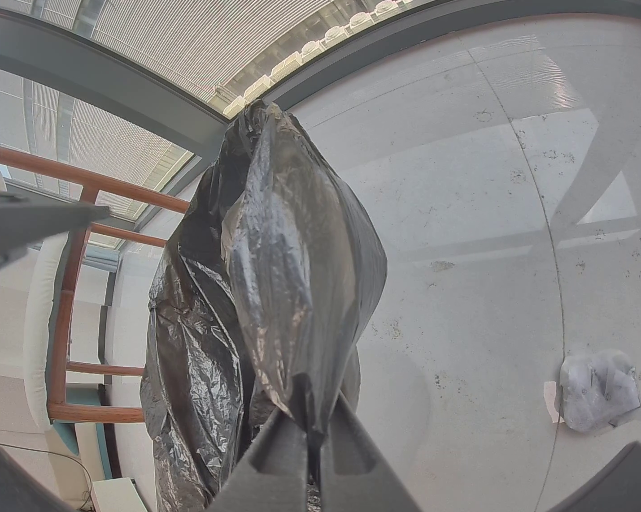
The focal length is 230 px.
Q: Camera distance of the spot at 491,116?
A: 316 mm.
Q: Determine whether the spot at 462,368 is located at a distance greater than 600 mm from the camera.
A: Nope.
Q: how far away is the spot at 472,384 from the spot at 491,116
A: 432 mm.
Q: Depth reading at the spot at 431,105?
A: 390 mm.
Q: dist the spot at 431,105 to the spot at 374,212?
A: 253 mm.
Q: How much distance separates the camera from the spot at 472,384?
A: 256 mm.
